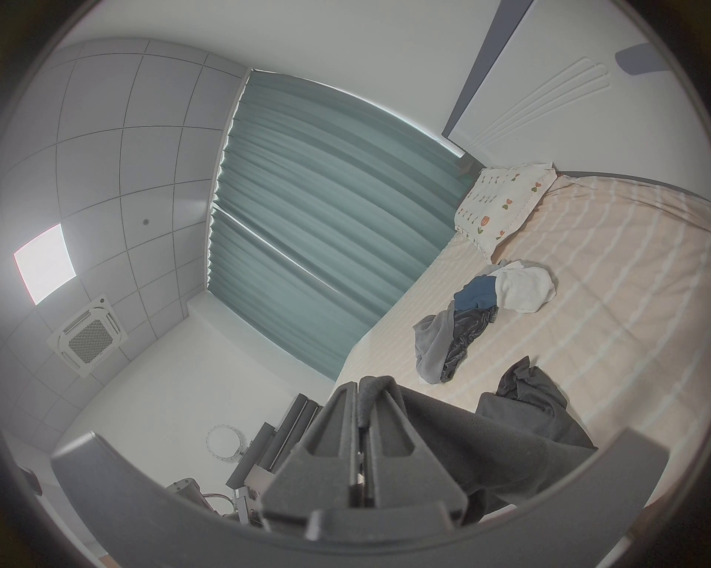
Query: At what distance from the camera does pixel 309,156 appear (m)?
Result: 1.527 m.
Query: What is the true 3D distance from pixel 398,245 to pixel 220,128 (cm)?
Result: 231.0 cm.
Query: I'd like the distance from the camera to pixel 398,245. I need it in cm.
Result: 169.7 cm.
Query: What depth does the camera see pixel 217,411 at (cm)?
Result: 206.9 cm.
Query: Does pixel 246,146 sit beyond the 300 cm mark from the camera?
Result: No.
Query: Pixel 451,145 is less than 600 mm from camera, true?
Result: No.
